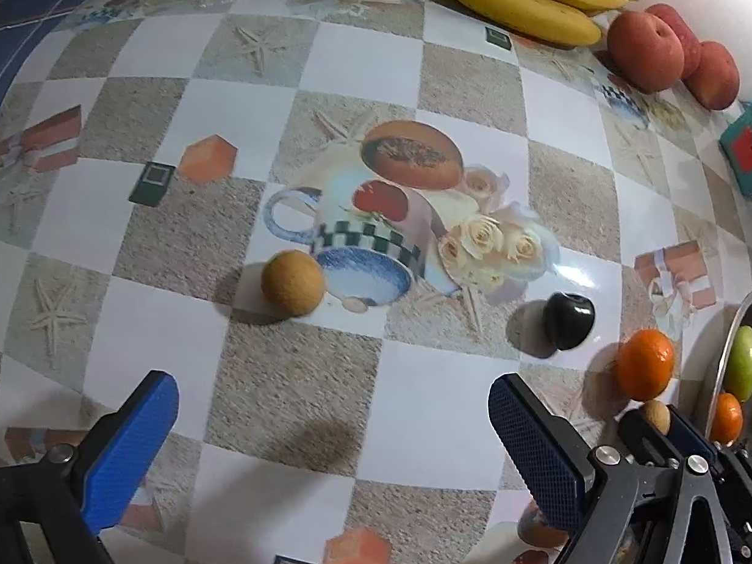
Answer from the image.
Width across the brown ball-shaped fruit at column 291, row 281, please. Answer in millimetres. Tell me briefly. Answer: About 26 mm, judging by the image.
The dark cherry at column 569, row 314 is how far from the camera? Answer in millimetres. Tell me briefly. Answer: Its depth is about 141 mm.
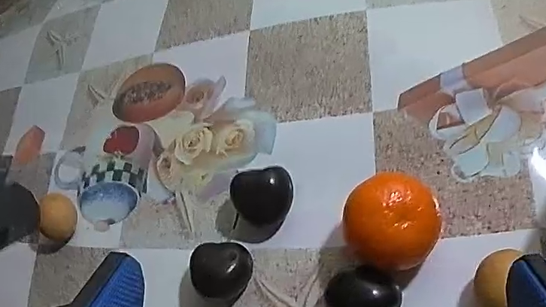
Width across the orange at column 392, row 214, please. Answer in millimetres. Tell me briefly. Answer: About 36 mm, judging by the image.
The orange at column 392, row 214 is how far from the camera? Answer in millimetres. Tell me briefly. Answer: Its depth is about 159 mm.
